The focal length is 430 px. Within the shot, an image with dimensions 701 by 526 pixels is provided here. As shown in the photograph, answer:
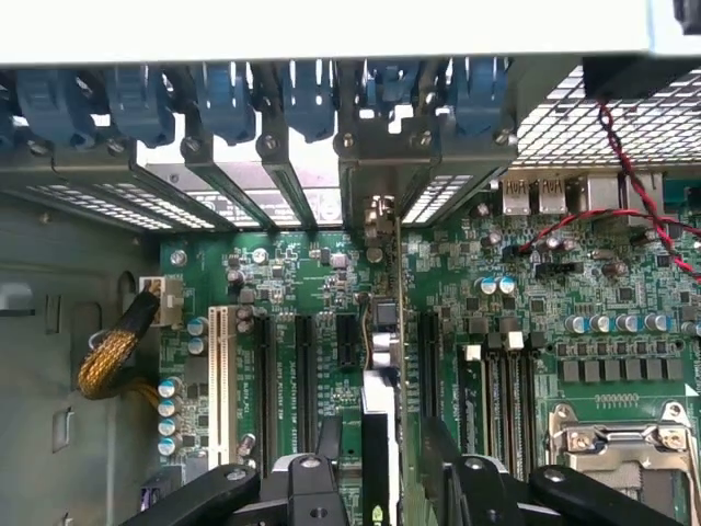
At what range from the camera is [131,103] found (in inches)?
3.93

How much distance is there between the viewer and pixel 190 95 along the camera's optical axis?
0.362 feet

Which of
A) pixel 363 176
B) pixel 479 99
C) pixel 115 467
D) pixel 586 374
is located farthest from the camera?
pixel 586 374

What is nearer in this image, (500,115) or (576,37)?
(576,37)

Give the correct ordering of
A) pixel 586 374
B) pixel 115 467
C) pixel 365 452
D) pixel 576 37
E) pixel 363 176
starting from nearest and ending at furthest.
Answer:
pixel 576 37 → pixel 363 176 → pixel 365 452 → pixel 115 467 → pixel 586 374

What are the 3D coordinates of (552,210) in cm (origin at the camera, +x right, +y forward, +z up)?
(9.8, 20.8, 2.8)

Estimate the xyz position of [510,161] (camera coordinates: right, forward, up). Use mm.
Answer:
(44, 117, 29)

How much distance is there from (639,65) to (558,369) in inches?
6.77

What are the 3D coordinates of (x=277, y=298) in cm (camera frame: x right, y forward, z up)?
(-3.7, 22.1, -1.6)

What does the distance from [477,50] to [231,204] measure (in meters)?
0.12

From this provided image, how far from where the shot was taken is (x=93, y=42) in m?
0.07

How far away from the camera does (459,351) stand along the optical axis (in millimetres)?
219

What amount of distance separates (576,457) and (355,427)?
109 millimetres

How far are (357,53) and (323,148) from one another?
4.4cm

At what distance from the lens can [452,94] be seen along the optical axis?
104 millimetres

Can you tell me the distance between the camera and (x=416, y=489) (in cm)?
21.3

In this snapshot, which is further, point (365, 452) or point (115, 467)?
point (115, 467)

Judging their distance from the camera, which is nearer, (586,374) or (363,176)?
(363,176)

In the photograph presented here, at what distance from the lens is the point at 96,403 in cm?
17.8

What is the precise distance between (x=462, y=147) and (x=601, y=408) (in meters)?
0.17

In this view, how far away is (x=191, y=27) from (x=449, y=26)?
44 mm

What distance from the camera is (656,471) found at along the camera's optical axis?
21.1 cm

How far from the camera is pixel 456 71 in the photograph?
0.10 metres
